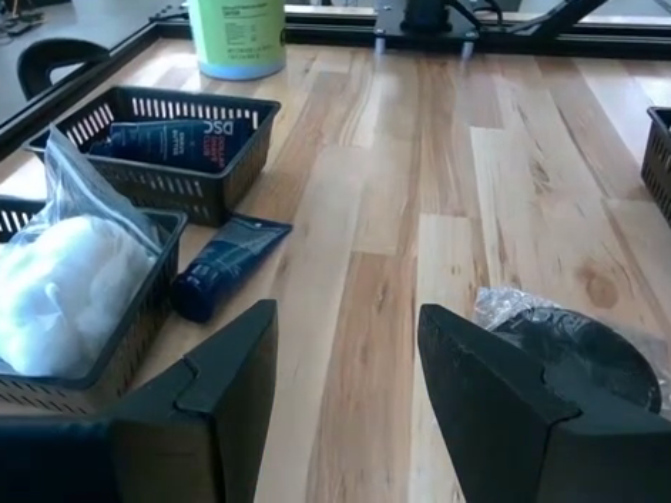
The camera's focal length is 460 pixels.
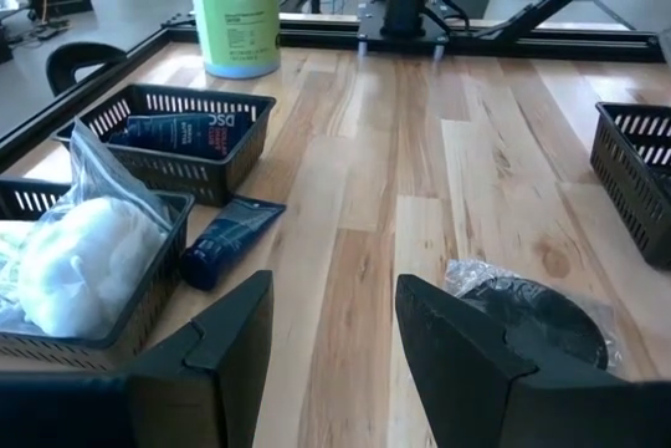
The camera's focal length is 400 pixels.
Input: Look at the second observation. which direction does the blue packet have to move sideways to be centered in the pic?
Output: right
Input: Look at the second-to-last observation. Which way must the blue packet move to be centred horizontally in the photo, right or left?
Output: right
